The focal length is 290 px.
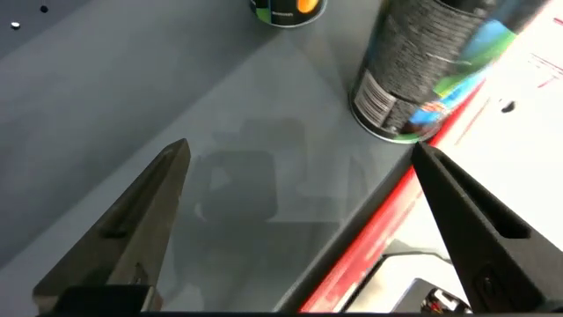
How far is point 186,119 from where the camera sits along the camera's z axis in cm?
21.1

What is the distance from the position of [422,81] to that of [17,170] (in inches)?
10.28

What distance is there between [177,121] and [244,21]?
0.11m

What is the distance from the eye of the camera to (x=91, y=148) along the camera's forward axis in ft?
0.67

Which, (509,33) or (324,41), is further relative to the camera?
(324,41)

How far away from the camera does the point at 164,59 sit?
0.23 metres

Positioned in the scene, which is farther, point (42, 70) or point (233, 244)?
point (42, 70)

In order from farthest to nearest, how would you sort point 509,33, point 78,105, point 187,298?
point 78,105 > point 187,298 > point 509,33

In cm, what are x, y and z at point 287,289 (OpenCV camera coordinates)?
(0.6, 7.5, 16.8)

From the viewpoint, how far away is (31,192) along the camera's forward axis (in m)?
0.19

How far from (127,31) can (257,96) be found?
12.7cm

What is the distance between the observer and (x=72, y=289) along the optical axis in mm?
61

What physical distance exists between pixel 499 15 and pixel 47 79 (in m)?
0.28

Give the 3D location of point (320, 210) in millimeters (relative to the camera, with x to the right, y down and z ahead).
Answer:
(28, 32, 185)

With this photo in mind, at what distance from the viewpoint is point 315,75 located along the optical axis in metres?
0.22

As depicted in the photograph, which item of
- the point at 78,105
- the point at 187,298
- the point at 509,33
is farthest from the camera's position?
the point at 78,105

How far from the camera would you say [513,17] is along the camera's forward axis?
0.11 m

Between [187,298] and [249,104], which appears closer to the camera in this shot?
[187,298]

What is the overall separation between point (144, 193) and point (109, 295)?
3.7 centimetres

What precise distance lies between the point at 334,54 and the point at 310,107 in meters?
0.05

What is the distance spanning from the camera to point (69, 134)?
0.676 ft

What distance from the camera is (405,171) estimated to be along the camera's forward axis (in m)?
0.20

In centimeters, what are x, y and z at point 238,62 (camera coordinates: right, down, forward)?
(-3.1, -7.9, 22.8)
